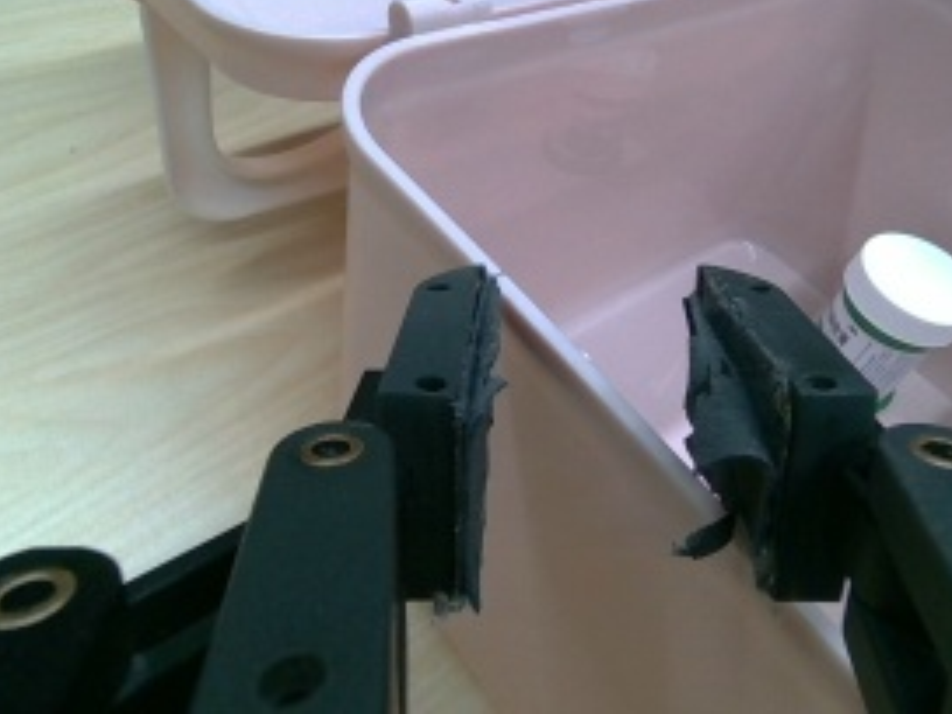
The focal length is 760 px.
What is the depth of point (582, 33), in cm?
17.9
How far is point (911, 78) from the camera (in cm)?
26.0
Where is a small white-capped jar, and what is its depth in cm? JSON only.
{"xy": [908, 302], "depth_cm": 24.0}
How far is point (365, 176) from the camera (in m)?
0.116
